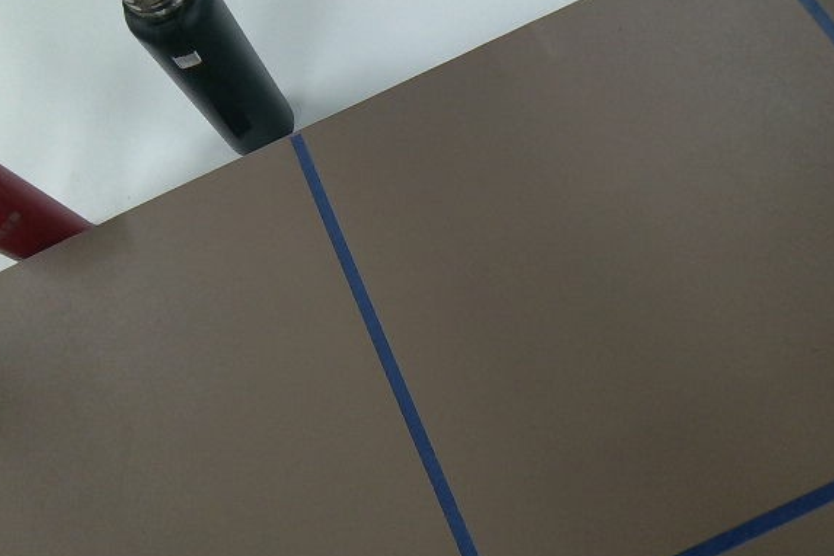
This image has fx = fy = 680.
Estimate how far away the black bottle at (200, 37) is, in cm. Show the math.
Real size: about 6.5 cm
Opposite edges: (160, 63), (233, 17)
Apparent size = sqrt((233 - 160)^2 + (63 - 17)^2) = 86 px
Distance from the camera = focal length * real size / apparent size = 680 * 6.5 / 86 = 51.4 cm
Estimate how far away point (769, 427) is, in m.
0.43
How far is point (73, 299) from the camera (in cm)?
52.9
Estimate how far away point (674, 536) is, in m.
0.42
